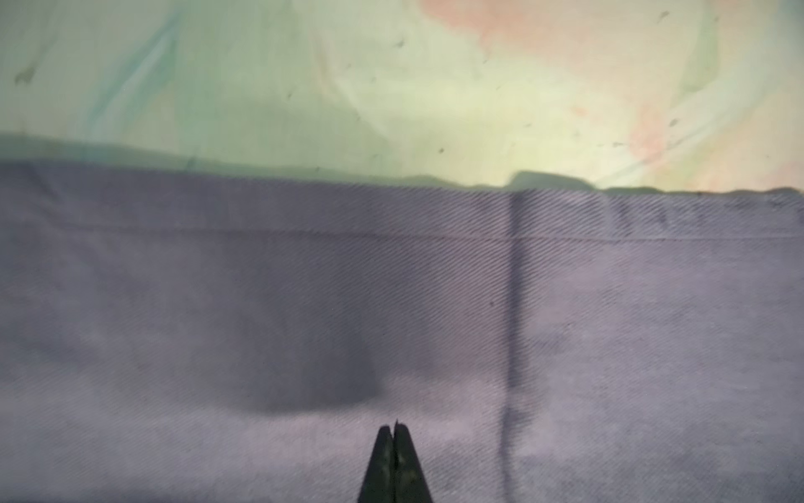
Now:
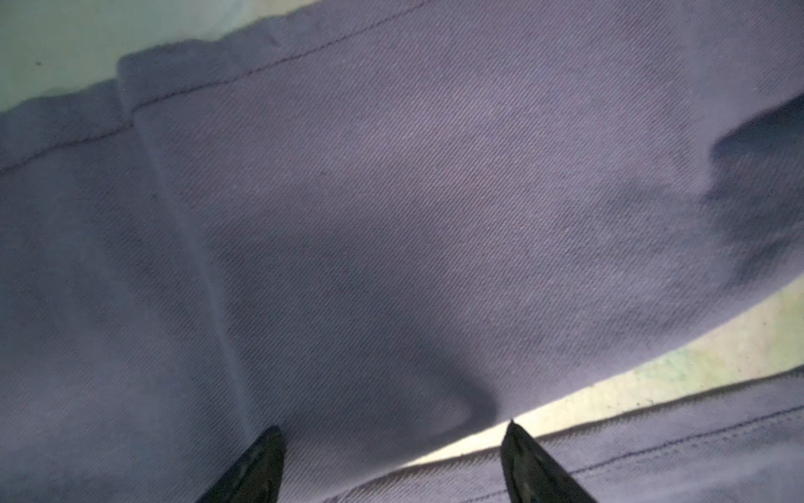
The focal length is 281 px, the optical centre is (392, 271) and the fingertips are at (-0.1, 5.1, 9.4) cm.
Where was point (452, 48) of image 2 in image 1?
[801, 282]
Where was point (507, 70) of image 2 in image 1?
out of view
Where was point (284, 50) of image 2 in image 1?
[667, 232]
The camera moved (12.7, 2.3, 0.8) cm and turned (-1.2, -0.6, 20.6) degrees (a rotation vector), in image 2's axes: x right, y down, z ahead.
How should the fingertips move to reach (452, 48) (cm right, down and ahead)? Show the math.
Same point in image 1: (801, 282)
Lens distortion: small
With the camera's turn undone = (801, 282) rotated by (1.2, 0.6, -20.6) degrees = (788, 128)
Shift in x = 788 - 452 = 336 px
Pixels from centre = 788 - 392 = 396 px
Depth = (focal length × move right - pixels from centre × move ahead) / shift = (281 × 12.7 - 396 × 0.8) / 336 = (3568.7 - 316.8) / 336 = 3251.9 / 336 = 9.7 cm
Right of the camera ≈ 2.1 cm
Down from the camera ≈ -7.2 cm
Offset = (right, down, depth) - fingertips = (2.1, -7.2, 9.7) - (-0.1, 5.1, 9.4) = (2.2, -12.3, 0.3) cm
Between the fingers? no
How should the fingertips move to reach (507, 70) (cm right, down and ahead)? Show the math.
Same point in image 1: out of view, so can't triangulate
Depth ≈ 10.1 cm
Right of the camera ≈ 4.2 cm
Down from the camera ≈ -6.8 cm
Offset = (right, down, depth) - fingertips = (4.2, -6.8, 10.1) - (-0.1, 5.1, 9.4) = (4.3, -11.9, 0.7) cm
Between the fingers? no
